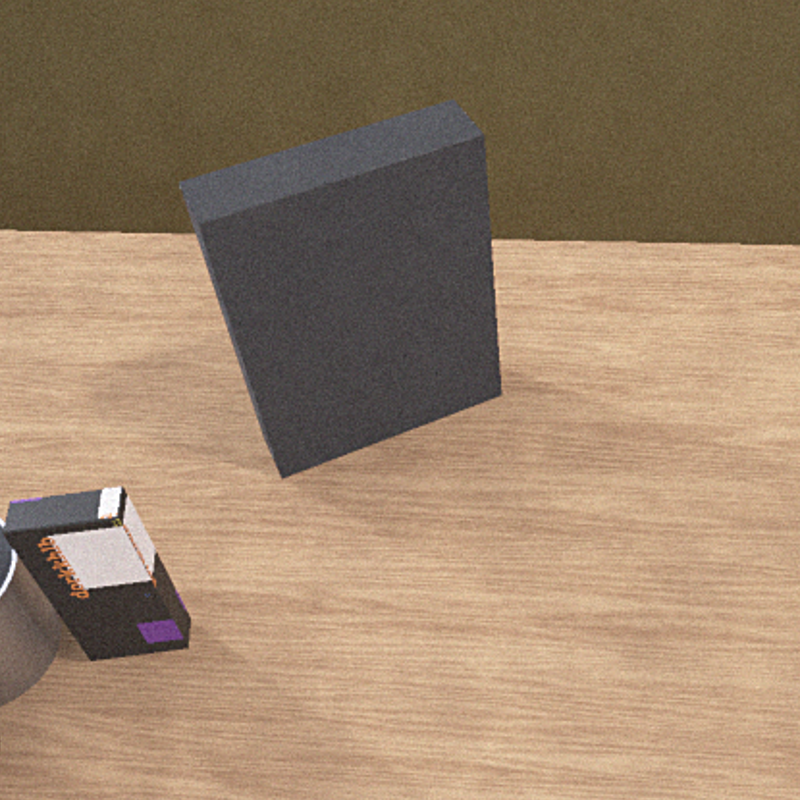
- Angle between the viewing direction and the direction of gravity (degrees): 44
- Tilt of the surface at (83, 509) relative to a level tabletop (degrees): 0
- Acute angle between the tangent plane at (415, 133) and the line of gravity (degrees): 90
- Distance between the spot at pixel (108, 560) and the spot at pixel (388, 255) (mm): 223
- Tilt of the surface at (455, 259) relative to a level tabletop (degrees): 90
